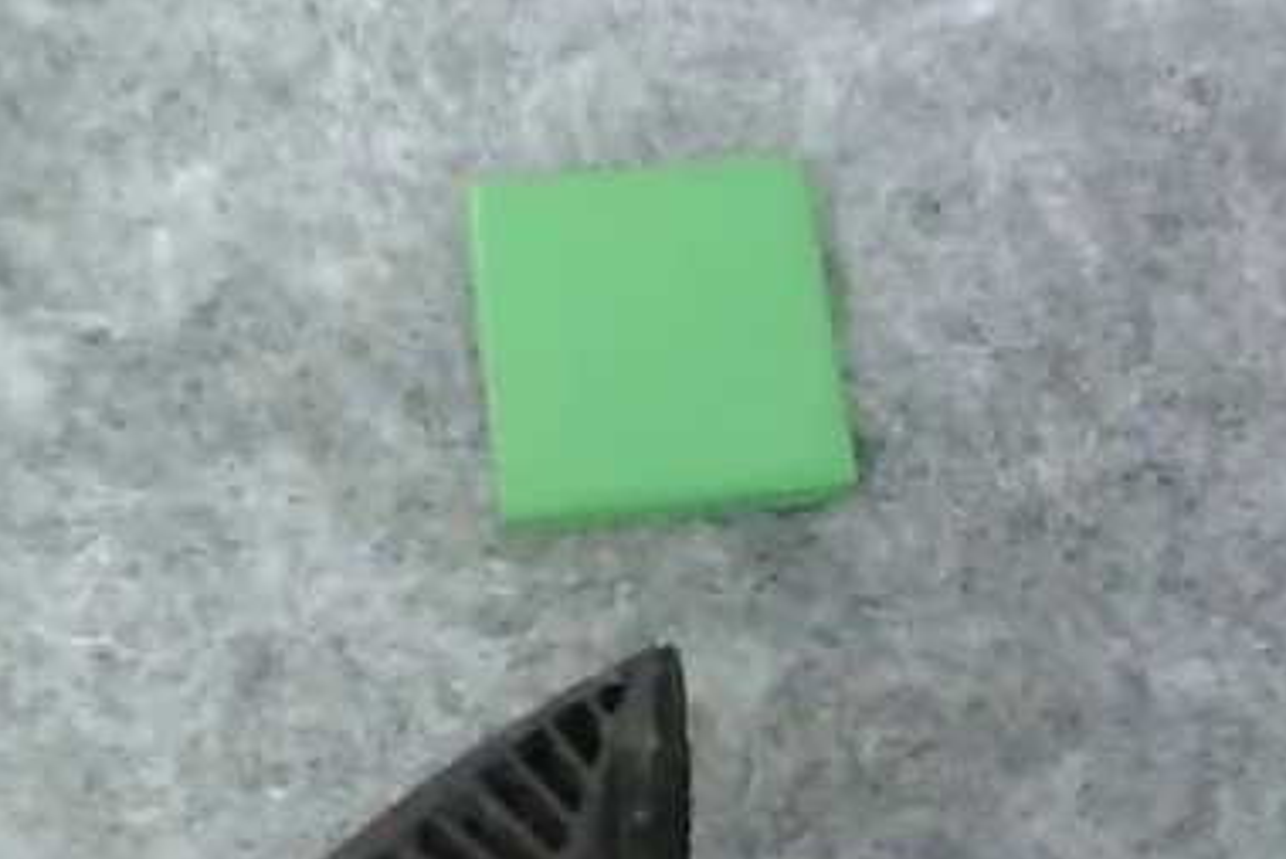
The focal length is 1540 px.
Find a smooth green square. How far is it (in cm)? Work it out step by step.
Location: (659, 341)
Edge pixels: (481, 355), (836, 323)
Span in pixels = sqrt((836 - 481)^2 + (355 - 323)^2) = 356 px
Physical span ≈ 3.6 cm
Distance = focal length * physical span / span in pixels = 1540 * 3.6 / 356 = 15.6 cm
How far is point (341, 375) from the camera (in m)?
0.16
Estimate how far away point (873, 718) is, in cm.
15.8
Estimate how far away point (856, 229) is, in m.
0.17
